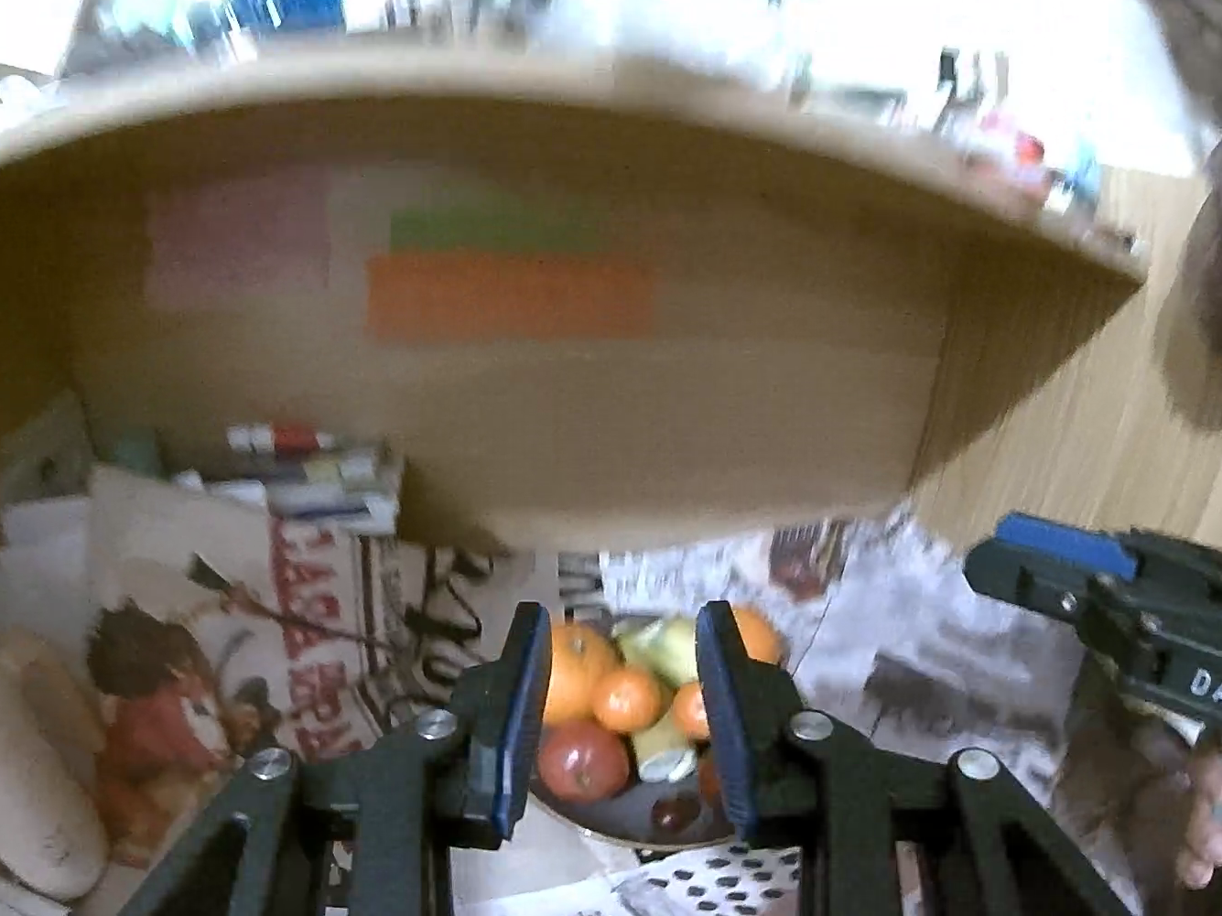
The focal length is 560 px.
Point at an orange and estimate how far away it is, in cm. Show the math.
Location: (627, 701)
Edge pixels: (593, 713), (660, 687)
Apparent size = √((660 − 593)² + (713 − 687)²) = 72 px
Actual size ≈ 3.7 cm
Depth = focal length × actual size ÷ apparent size = 560 × 3.7 ÷ 72 = 28.8 cm
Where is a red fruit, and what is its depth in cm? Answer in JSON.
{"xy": [581, 759], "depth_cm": 25.4}
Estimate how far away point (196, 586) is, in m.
0.237
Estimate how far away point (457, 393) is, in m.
0.389
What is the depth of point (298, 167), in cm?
28.3
